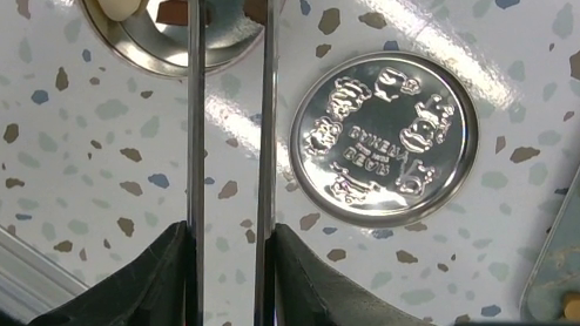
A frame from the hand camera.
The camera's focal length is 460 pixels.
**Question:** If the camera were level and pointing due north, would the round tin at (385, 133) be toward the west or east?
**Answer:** East

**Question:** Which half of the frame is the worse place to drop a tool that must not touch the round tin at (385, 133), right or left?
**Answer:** Right

